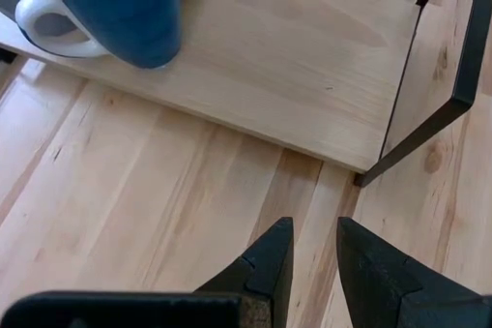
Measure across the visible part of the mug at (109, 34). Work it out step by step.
Actual size ≈ 12.8 cm
Edge pixels: (24, 34), (180, 34)
Apparent size = 180 - 24 = 156 px
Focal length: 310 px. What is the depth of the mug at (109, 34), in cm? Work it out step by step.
Depth = focal length × actual size / apparent size = 310 × 12.8 / 156 = 25.4 cm
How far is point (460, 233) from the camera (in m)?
0.31
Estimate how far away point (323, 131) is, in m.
0.28
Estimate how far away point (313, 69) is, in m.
0.30
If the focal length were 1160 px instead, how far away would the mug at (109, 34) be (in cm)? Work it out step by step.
Depth = focal length × actual size / apparent size = 1160 × 12.8 / 156 = 95.2 cm
